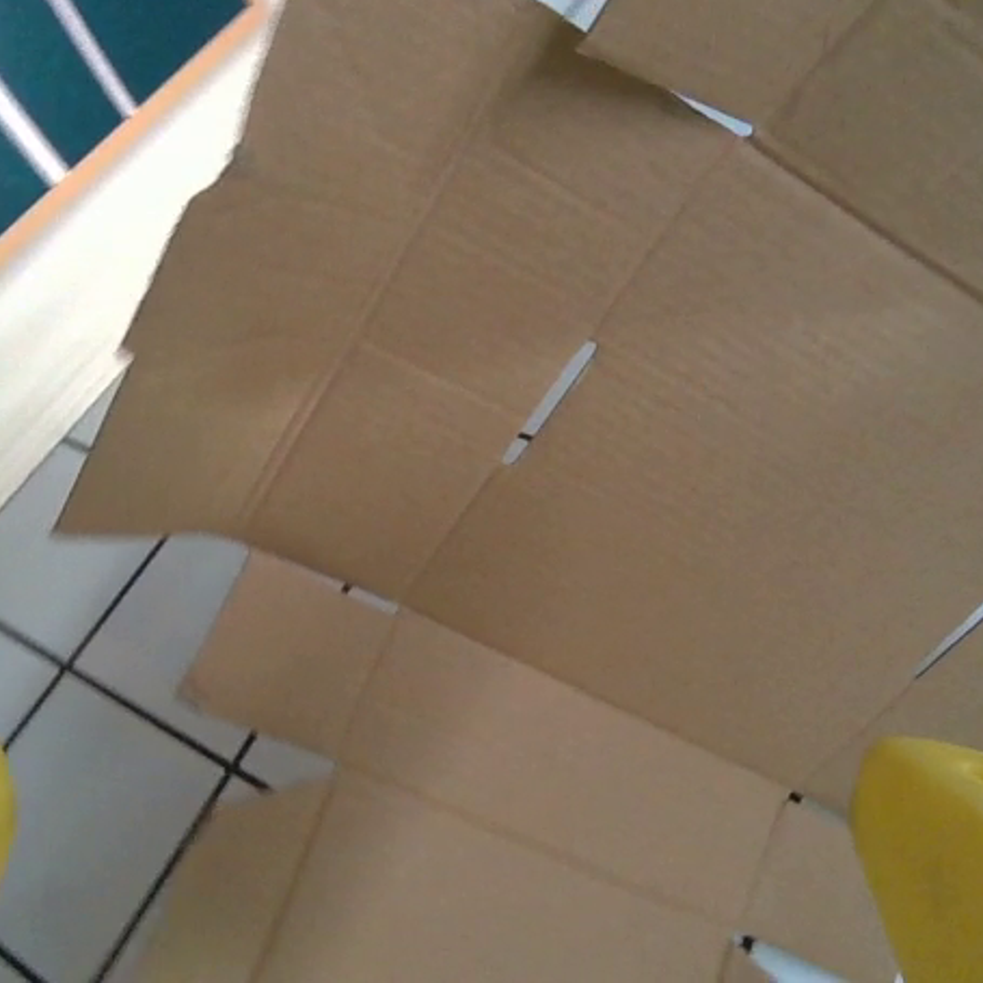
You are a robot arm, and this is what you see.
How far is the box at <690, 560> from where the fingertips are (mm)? That's about 171 mm.
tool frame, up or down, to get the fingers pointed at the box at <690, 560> You'd move down.
